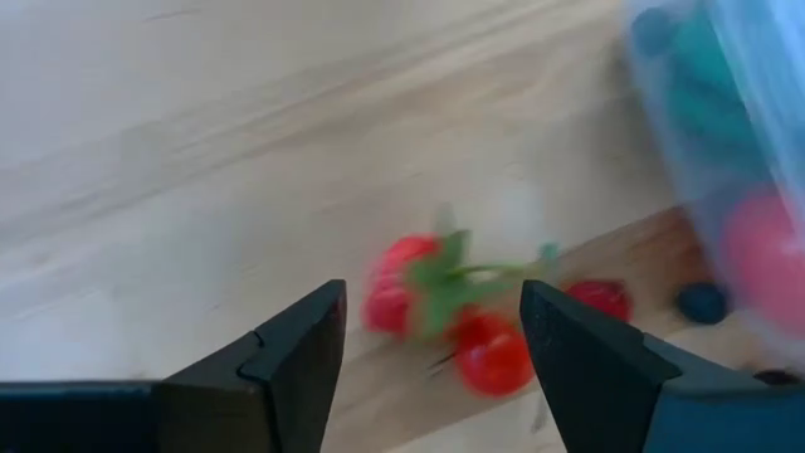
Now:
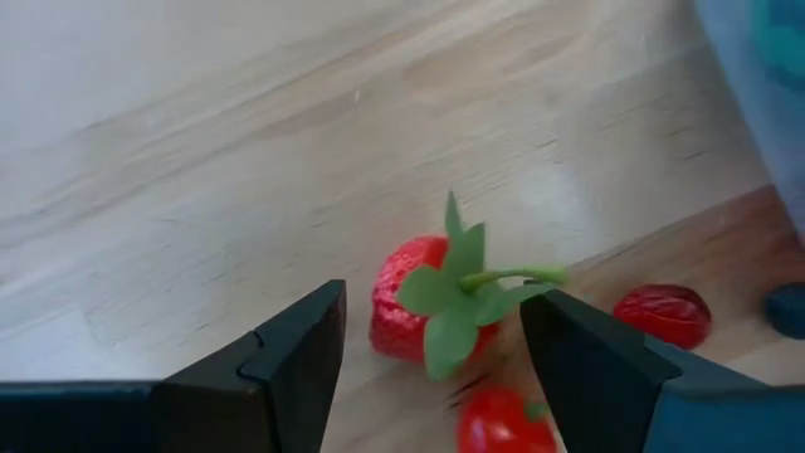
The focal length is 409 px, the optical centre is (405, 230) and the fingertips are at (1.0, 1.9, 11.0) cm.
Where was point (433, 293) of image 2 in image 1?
[421, 278]
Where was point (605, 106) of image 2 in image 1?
[559, 135]
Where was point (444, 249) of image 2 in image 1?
[432, 248]
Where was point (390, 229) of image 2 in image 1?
[384, 227]
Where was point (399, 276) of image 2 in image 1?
[392, 266]
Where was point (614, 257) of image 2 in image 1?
[562, 257]
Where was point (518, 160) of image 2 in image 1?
[491, 175]
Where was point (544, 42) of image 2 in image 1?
[511, 81]
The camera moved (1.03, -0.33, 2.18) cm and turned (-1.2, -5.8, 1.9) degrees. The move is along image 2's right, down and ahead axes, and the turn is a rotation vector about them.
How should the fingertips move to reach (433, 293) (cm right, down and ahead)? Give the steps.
Match in image 1: (421, 278)
Lens distortion: small
Without the rotation = (421, 278) rotated by (1.2, 5.8, -1.9) degrees = (464, 268)
Disparity in x = 464 - 433 = 31 px
Pixels from centre = 464 - 405 = 59 px
Depth = (focal length * move right - pixels from centre * move ahead) / disparity = (409 * 1.03 - 59 * 2.18) / 31 = (421.27 - 128.62) / 31 = 292.65 / 31 = 9.4 cm
Right of the camera = (x - centre x) * depth / focal length = (433 - 405) * 9.4 / 409 = 0.6 cm
Down from the camera = (y - centre y) * depth / focal length = (293 - 230) * 9.4 / 409 = 1.4 cm
From the fingertips = (right, down, depth) - fingertips = (0.6, 1.4, 9.4) - (1.0, 1.9, 11.0) = (-0.4, -0.5, -1.6) cm
Would closing now pinch that exact spot? yes
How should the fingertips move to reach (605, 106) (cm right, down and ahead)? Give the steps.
Match in image 1: (559, 135)
Lens distortion: small
Without the rotation = (559, 135) rotated by (1.2, 5.8, -1.9) degrees = (606, 115)
Disparity in y = 115 - 106 = 9 px, too small to triangulate
Depth by eye ≈ 11.5 cm
Right of the camera = (x - centre x) * depth / focal length = (605 - 405) * 11.5 / 409 = 5.6 cm
Down from the camera = (y - centre y) * depth / focal length = (106 - 230) * 11.5 / 409 = -3.5 cm
From the fingertips = (right, down, depth) - fingertips = (5.6, -3.5, 11.5) - (1.0, 1.9, 11.0) = (4.6, -5.4, 0.5) cm
Would closing now pinch that exact spot? no
